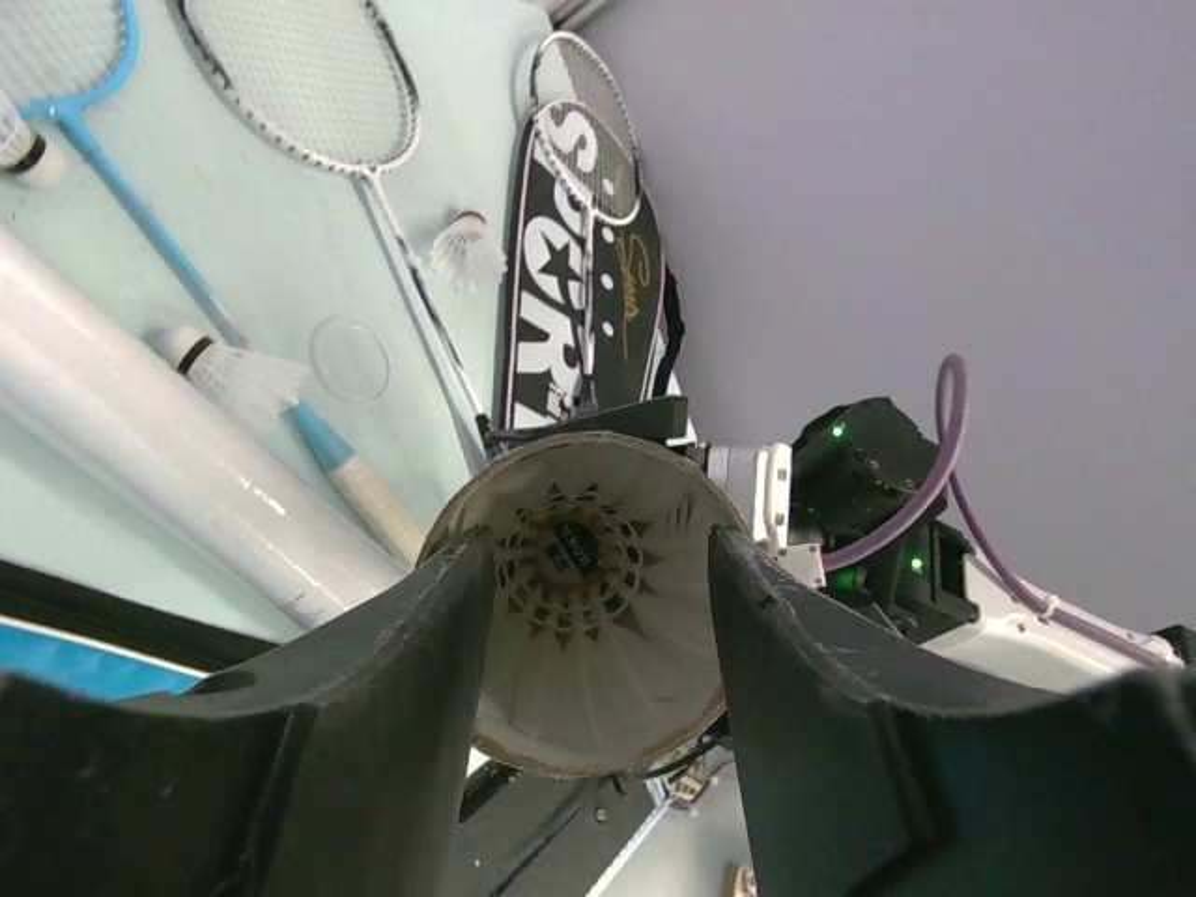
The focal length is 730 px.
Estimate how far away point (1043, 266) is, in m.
0.717
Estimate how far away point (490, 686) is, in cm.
16.0
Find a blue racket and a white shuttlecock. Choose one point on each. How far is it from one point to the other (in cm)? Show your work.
Blue racket: pixel (68, 51), depth ≈ 42.7 cm
White shuttlecock: pixel (468, 256), depth ≈ 61.6 cm
Offset in the image plane ≈ 21.3 cm
Depth offset = 61.6 − 42.7 = 18.9 cm
Straight-line distance = √(offset in the image plane² + depth offset²) = √(21.3² + 18.9²) = 28.5 cm
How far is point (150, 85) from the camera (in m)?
0.464
